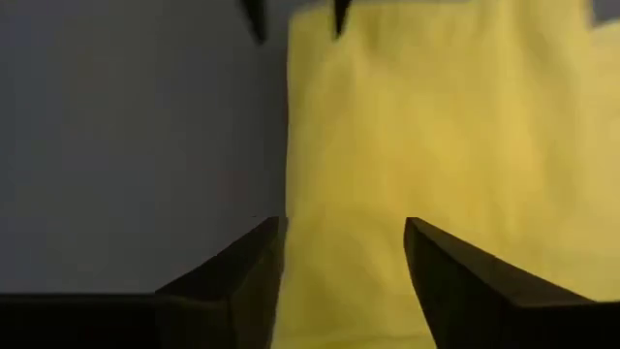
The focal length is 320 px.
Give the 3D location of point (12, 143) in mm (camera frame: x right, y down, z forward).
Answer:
(-168, -18, 175)

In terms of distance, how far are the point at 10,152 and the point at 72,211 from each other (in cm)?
5.3

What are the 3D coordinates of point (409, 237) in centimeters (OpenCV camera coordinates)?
(3.2, 2.0, 10.2)

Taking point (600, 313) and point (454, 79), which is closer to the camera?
point (600, 313)

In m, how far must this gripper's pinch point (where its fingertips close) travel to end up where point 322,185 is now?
0.047

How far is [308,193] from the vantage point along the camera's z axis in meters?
0.153

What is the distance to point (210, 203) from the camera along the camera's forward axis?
17.2cm

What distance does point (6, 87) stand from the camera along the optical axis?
188 mm

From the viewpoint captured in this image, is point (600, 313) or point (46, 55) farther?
point (46, 55)

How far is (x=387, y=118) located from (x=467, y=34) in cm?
8.0

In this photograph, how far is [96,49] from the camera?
0.203 meters

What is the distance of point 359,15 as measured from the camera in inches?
7.31

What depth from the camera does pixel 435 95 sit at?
7.03 inches

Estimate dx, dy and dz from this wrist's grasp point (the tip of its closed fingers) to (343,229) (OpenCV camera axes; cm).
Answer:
(0.5, 0.7, 4.0)

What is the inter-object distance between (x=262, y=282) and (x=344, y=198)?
0.262 feet

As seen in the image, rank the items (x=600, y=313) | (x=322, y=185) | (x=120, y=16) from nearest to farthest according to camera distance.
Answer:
(x=600, y=313) < (x=322, y=185) < (x=120, y=16)

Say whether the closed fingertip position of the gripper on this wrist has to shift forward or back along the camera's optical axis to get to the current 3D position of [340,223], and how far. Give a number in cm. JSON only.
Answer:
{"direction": "forward", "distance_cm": 4.1}

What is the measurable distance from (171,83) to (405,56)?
144mm

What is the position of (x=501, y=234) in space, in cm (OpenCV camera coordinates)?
(10.0, 3.1, 16.4)

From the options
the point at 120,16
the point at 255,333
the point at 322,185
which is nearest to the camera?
the point at 255,333

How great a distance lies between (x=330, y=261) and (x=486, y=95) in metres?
0.133

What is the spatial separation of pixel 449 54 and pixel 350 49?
0.200ft

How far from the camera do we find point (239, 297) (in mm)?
65

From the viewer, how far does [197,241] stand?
0.164 metres

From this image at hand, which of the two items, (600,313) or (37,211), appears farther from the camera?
(37,211)

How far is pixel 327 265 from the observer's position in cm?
14.5

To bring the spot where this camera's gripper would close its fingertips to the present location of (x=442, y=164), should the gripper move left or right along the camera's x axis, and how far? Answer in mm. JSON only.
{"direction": "right", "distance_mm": 60}
